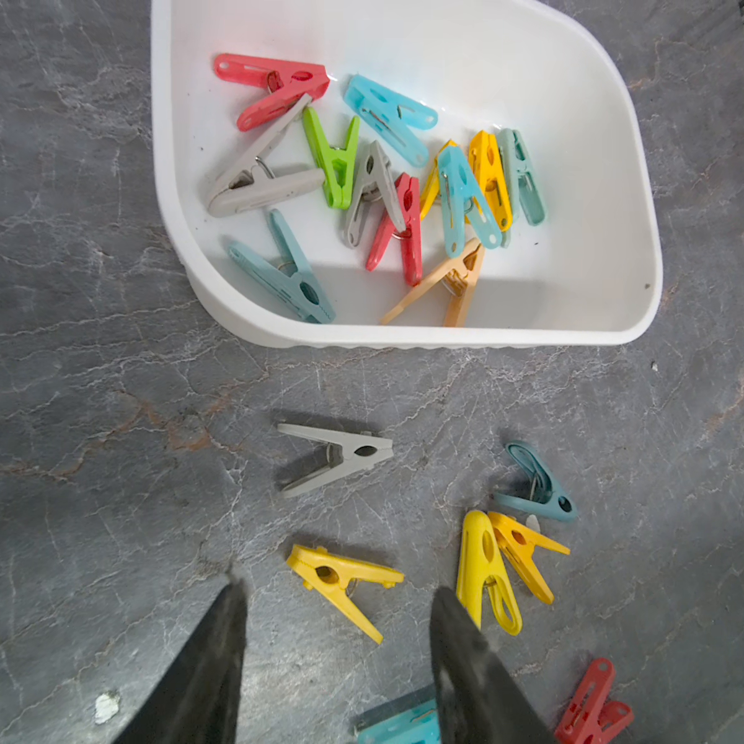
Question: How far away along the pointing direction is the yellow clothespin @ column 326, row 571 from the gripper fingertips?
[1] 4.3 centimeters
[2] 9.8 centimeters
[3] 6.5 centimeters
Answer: 3

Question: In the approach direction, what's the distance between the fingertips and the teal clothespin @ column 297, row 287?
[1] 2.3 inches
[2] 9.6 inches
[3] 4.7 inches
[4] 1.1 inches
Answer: 3

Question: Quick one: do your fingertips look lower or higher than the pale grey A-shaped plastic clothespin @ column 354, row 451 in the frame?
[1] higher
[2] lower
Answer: 2

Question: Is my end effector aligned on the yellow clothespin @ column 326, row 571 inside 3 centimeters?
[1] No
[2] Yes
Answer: 1

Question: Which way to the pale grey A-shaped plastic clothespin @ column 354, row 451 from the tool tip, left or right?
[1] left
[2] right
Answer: 2

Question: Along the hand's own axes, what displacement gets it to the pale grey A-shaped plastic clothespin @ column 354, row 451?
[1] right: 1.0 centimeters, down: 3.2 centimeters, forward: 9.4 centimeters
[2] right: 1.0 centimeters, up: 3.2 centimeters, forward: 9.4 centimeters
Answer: 1

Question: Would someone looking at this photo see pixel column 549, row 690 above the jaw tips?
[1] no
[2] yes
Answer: 1

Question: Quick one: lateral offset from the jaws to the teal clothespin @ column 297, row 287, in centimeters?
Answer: Left: 1.6 centimeters

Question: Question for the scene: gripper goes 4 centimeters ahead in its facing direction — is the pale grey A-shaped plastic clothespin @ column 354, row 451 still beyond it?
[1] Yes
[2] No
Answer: 1

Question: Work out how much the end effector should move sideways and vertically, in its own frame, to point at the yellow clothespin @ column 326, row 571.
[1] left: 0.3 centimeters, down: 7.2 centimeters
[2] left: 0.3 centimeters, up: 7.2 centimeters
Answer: 1

